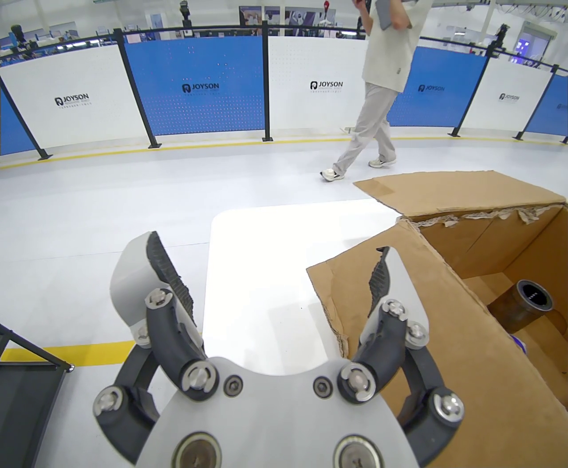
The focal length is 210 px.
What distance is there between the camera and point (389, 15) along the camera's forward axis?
3.851ft

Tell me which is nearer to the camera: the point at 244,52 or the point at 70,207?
the point at 70,207

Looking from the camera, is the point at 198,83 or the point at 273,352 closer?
the point at 273,352

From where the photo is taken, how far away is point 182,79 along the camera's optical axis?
2205 millimetres

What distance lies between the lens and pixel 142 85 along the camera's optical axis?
2.172m

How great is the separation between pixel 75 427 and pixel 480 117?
17.061 feet

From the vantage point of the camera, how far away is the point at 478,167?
2.336m

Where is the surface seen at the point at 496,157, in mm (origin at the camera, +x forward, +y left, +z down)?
(2582, -2910, -1074)

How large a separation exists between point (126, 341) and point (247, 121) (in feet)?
8.410

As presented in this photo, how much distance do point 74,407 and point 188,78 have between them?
2823 millimetres

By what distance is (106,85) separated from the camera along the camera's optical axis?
2106 millimetres

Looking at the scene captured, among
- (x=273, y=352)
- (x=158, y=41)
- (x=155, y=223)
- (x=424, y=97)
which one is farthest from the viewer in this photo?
(x=424, y=97)

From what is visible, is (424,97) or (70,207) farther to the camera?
(424,97)

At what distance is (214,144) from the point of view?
102.56 inches

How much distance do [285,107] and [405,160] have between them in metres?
1.560

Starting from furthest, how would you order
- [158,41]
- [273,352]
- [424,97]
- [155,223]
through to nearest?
[424,97], [158,41], [155,223], [273,352]

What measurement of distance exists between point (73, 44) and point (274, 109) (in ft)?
7.329

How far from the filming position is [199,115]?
8.075 ft

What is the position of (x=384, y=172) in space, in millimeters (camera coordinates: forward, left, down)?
(2173, -1128, -696)

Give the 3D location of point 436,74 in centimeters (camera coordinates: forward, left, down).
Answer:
(254.2, -207.4, -213.3)

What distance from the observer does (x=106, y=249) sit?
137.1cm

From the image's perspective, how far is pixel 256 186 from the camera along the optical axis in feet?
6.265

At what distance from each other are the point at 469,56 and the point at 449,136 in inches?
41.09
